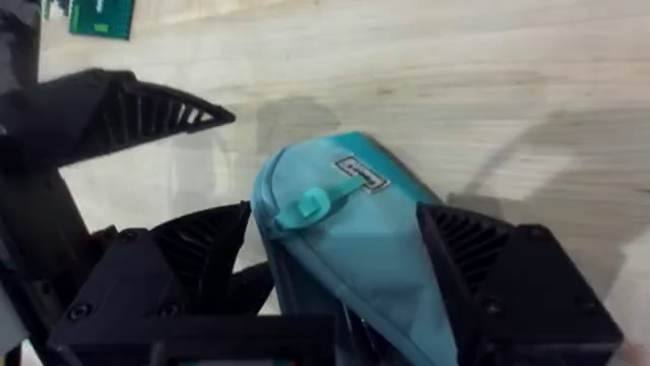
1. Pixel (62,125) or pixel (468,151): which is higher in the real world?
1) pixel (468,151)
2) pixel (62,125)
2
